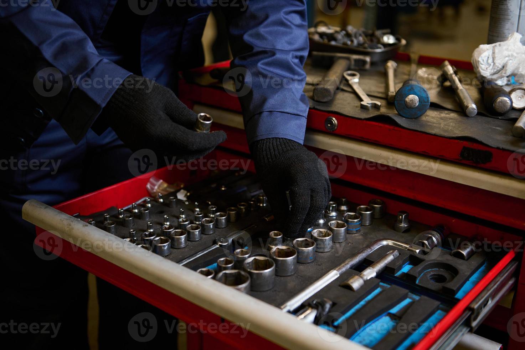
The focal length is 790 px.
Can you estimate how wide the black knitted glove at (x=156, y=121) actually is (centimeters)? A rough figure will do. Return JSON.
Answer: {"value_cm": 9}
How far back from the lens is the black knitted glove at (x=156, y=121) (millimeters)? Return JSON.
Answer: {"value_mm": 1064}
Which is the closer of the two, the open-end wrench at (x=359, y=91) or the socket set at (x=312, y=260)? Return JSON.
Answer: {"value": "socket set"}
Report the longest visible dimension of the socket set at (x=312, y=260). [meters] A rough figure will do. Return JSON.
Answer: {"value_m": 0.55}
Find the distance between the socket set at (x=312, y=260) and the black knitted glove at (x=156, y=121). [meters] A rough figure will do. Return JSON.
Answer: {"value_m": 0.28}
